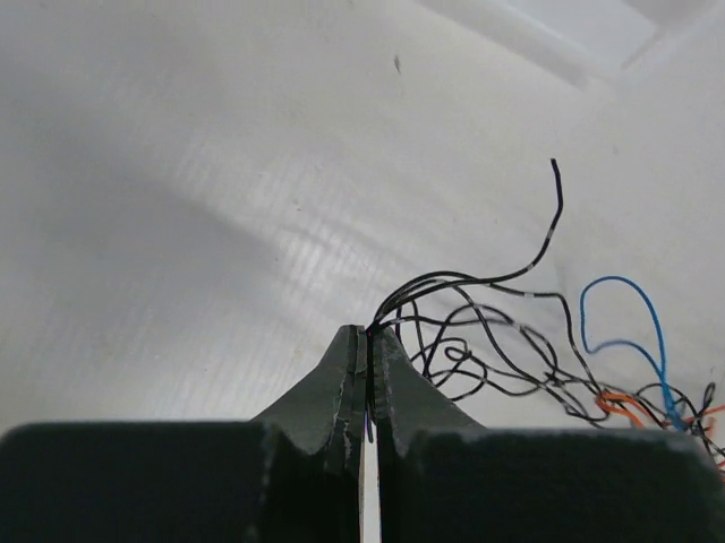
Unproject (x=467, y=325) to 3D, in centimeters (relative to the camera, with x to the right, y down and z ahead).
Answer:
(5.6, 2.9, 25.8)

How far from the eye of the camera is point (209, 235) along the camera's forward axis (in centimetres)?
21.0

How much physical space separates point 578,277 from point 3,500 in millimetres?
287

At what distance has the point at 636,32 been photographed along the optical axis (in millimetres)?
261

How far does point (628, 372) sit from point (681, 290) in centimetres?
6.4

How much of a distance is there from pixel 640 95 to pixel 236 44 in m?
0.219

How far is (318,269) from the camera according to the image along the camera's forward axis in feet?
0.746

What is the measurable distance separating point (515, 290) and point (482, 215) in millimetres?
47

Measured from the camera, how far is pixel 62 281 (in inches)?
7.70

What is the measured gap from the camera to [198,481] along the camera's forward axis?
0.098 ft

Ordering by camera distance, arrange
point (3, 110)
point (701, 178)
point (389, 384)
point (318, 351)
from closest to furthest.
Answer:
1. point (389, 384)
2. point (3, 110)
3. point (318, 351)
4. point (701, 178)

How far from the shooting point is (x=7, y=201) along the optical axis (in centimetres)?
18.6

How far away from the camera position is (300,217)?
0.221 meters

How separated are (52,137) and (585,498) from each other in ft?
0.705

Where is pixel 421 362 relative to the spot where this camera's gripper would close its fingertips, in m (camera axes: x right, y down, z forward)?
(0.028, 0.027, 0.104)

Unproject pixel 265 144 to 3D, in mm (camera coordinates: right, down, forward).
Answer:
(-41, -54, 211)

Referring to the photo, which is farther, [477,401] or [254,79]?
[477,401]

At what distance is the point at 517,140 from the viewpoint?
249mm

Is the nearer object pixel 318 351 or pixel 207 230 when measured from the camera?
pixel 207 230

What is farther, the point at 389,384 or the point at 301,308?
the point at 301,308

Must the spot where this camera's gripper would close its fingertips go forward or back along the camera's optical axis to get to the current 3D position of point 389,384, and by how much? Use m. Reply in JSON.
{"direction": "back", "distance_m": 0.056}

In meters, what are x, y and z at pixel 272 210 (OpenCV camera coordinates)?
(-0.040, -0.026, 0.217)

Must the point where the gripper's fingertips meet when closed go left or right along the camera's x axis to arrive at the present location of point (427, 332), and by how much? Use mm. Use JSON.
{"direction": "right", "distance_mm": 31}

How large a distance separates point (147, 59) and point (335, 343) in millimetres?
144

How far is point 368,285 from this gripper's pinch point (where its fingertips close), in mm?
89

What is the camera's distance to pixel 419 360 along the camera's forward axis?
25.3 centimetres

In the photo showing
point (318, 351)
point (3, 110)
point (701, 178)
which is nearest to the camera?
point (3, 110)
